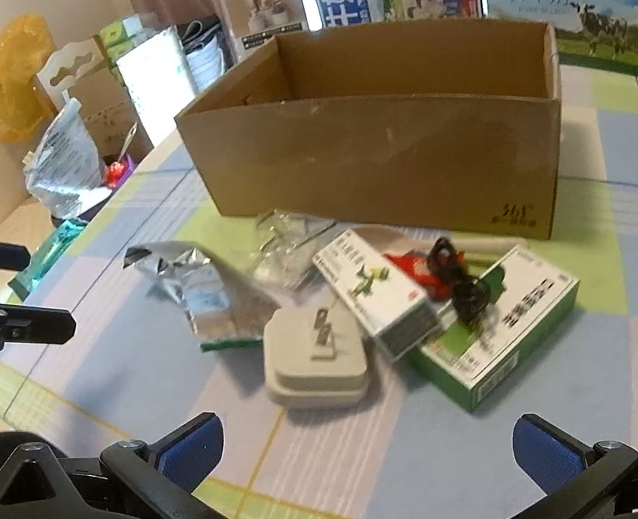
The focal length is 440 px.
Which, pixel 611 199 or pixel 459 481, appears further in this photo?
pixel 611 199

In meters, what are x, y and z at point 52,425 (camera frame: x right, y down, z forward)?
(-0.233, 0.131, 0.314)

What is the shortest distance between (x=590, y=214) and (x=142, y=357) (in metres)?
0.40

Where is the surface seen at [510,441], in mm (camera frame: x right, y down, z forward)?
(111, 105, 228)

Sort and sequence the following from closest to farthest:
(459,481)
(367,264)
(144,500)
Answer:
(144,500) → (459,481) → (367,264)

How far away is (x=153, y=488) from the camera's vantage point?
0.226 feet

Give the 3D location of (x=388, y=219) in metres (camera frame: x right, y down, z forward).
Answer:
(0.059, -0.034, 0.378)

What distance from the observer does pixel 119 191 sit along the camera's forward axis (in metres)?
0.59

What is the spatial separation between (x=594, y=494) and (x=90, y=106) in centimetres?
144.4

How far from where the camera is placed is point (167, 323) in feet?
1.21

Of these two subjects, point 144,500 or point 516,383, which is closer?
point 144,500

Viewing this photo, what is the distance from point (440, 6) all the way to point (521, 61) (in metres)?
0.26

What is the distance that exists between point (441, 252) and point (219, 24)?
1597 millimetres

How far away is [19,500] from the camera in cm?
6.3

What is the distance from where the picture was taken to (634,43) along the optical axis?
476 millimetres

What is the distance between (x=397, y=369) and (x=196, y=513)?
23.3cm

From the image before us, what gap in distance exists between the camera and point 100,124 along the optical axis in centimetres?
122.3

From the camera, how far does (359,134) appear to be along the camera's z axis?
0.32 m

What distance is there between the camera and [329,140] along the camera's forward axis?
0.34 meters

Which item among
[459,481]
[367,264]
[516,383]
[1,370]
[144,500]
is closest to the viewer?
[144,500]

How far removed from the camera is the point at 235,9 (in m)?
0.66

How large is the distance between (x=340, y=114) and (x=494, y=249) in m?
0.15

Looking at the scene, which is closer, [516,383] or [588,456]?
[588,456]
